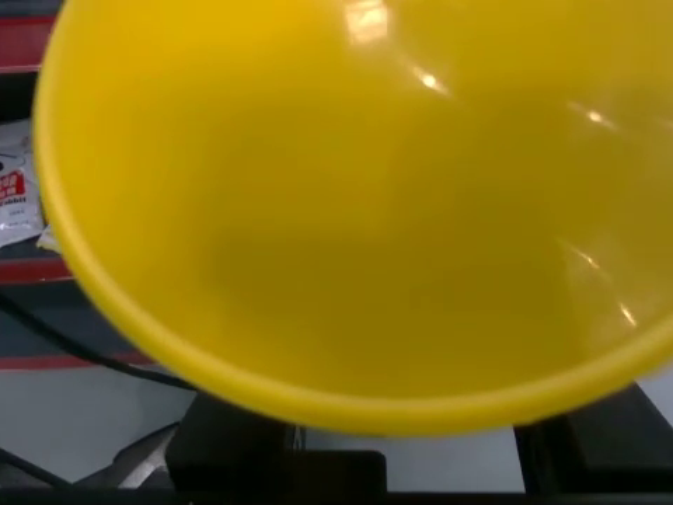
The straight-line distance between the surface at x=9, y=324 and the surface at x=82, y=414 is 0.28 m.
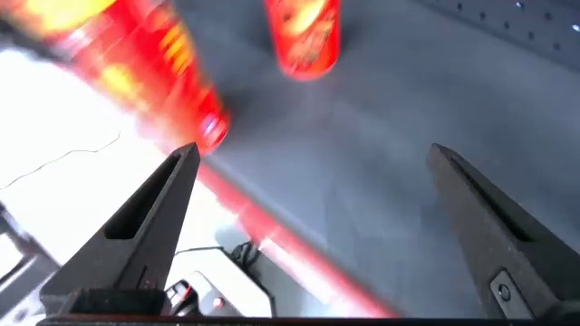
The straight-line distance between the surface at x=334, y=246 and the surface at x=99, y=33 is 0.21 m.
